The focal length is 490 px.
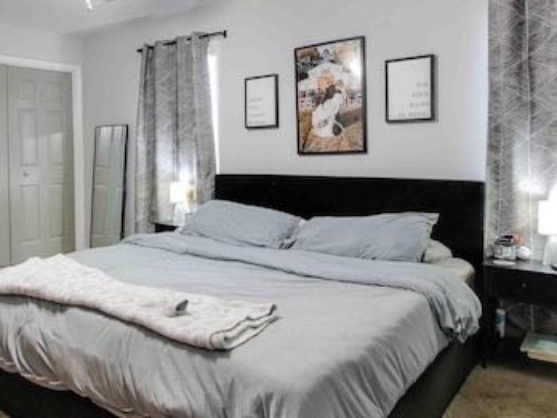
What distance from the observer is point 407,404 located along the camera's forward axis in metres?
1.86

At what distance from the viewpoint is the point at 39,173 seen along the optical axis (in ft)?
15.7

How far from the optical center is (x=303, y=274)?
247 centimetres

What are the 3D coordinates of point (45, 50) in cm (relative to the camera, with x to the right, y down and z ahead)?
(-238, -162, 471)

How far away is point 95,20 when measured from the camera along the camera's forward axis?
4410 mm

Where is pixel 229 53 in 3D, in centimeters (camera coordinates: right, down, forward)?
(-40, -127, 391)

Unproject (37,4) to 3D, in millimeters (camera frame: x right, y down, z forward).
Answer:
(-2032, -1728, 3846)

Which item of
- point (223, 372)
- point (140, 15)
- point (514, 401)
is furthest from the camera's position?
point (140, 15)

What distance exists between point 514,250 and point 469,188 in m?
0.40

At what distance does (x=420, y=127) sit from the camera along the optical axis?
3.21 meters

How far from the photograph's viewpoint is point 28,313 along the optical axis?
1982 millimetres

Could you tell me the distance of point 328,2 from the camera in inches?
135

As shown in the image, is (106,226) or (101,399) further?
(106,226)

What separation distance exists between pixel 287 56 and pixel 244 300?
7.22 feet

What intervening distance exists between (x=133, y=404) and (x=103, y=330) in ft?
0.96

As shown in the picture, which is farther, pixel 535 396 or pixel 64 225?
pixel 64 225

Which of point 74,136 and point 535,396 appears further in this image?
point 74,136

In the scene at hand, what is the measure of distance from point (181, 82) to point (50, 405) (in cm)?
287

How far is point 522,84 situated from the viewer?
9.23ft

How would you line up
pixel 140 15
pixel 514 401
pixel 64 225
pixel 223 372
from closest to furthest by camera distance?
pixel 223 372 → pixel 514 401 → pixel 140 15 → pixel 64 225

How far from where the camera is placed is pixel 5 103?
4.43 m

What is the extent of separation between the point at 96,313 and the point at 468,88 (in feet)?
8.01

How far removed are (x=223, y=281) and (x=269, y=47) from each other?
6.89 ft
